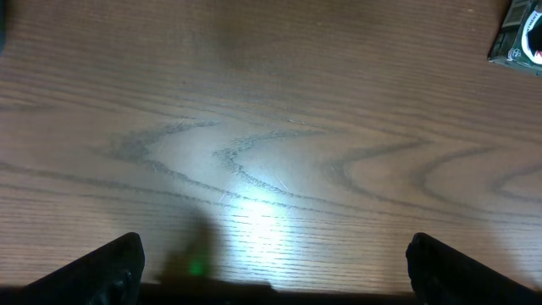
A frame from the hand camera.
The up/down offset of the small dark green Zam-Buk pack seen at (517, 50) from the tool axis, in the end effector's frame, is 4.7 centimetres up.
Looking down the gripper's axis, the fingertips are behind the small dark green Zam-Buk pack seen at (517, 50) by 19.6 centimetres.
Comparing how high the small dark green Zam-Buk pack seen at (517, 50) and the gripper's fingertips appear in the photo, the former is higher.
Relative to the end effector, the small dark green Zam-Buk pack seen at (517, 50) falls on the right.
